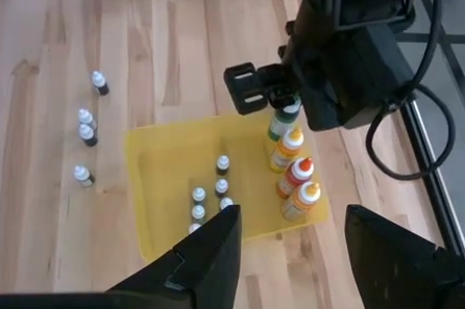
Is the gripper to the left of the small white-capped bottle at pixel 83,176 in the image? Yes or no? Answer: No.
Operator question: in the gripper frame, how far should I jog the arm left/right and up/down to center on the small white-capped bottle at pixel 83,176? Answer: 263 millimetres left and 121 millimetres down.
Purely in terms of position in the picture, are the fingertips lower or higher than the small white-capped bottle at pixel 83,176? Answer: Lower.
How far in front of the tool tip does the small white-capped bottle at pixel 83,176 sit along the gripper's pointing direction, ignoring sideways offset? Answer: 332 millimetres.
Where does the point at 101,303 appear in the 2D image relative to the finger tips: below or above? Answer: Below.
